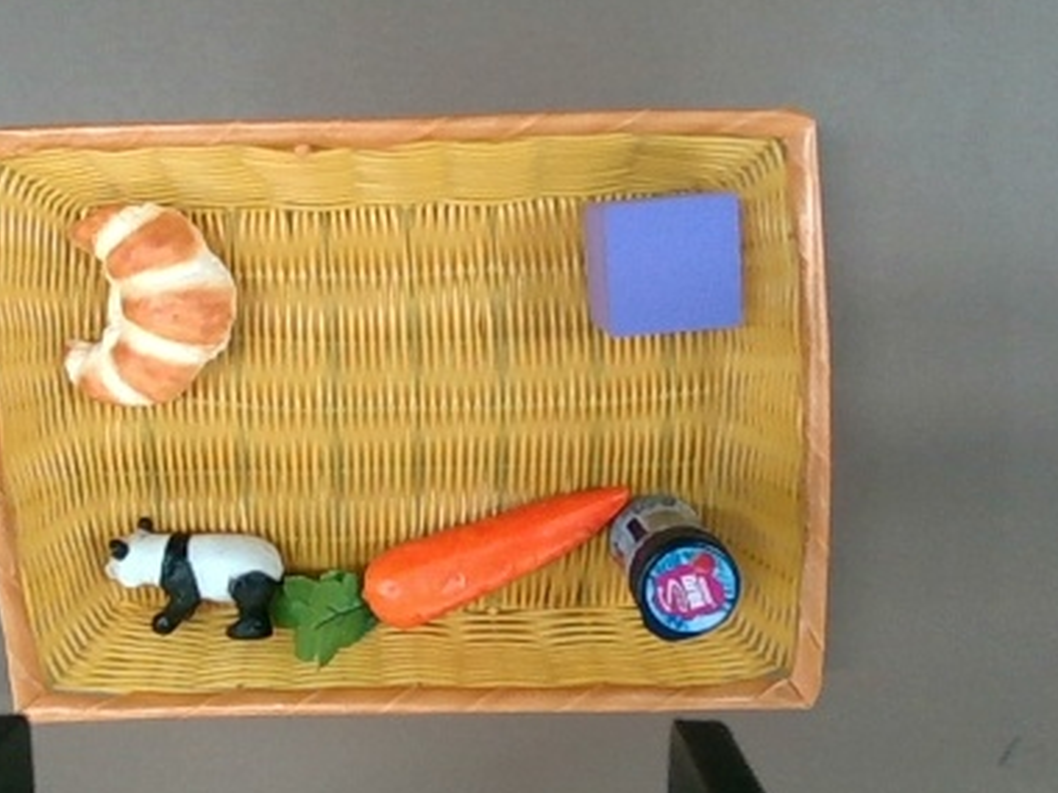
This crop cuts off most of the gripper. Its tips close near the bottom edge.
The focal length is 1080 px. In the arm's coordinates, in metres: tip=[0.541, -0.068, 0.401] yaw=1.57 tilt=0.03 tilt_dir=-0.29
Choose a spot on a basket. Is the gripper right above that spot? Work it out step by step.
Basket: pixel (419, 379)
Going straight down, the gripper lands at: (405, 409)
Error right in the image ≈ 0.007 m
Error up in the image ≈ 0.016 m
Image right, in the arm's axes = (cos(yaw), sin(yaw)) = (cos(1.57), sin(1.57)) = (0.001, 1.000)
Image up, in the arm's axes = (-sin(yaw), cos(yaw)) = (-1.000, 0.001)
Move = error right · image right + error up · image up = 0.007 · (0.001, 1.000) + 0.016 · (-1.000, 0.001) = (-0.016, 0.007) m
New position = tip + move = (0.541, -0.068) + (-0.016, 0.007) = (0.525, -0.061) m
Length of the move = √((-0.016)² + 0.007²) = 0.017 m
Lined up (within 0.02 m)? 0.017 < 0.02, so yes
